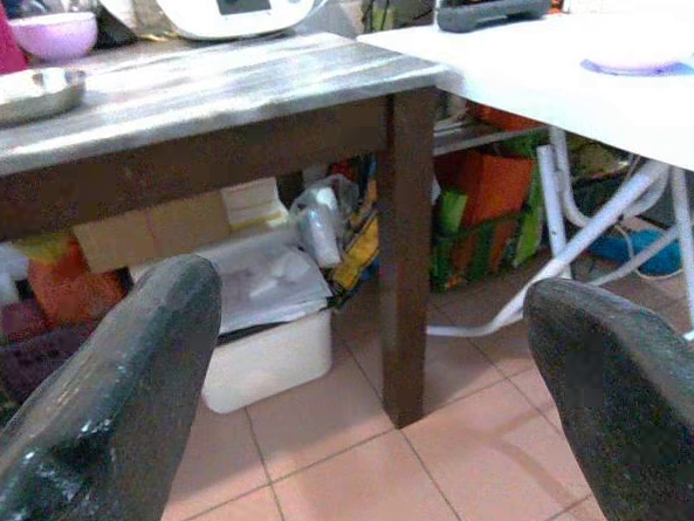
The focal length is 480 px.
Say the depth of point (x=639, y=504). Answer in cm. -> 6.9cm
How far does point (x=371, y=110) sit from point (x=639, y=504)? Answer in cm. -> 56.2cm
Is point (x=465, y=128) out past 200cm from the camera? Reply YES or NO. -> NO
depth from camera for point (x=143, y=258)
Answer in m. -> 1.015m
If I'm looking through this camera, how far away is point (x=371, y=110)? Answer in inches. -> 23.1in
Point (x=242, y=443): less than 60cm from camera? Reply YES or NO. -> NO
